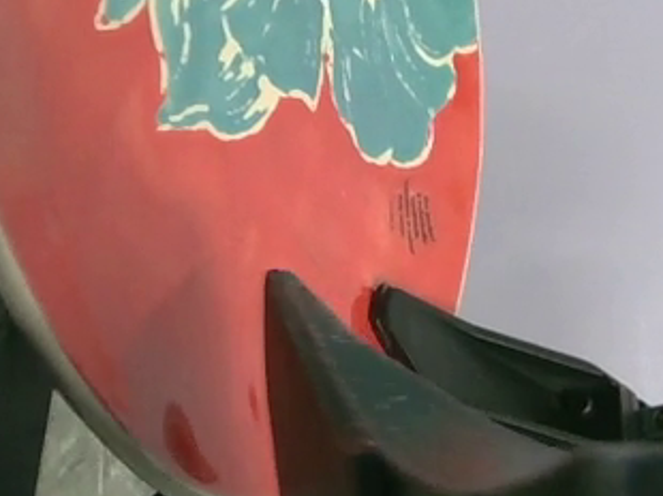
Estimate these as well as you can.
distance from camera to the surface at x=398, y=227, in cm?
Around 24.3 centimeters.
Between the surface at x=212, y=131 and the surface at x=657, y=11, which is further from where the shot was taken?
The surface at x=657, y=11.
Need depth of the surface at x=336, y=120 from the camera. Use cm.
Around 22.3 centimeters.
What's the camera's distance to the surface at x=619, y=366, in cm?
Around 64.0 centimeters.
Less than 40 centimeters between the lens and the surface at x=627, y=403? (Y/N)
Y.
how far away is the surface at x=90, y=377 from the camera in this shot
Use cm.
Around 11.9 centimeters.
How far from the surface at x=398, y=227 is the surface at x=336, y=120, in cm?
Around 3.8 centimeters.
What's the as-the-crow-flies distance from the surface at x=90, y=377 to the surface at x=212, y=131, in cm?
Around 6.9 centimeters.
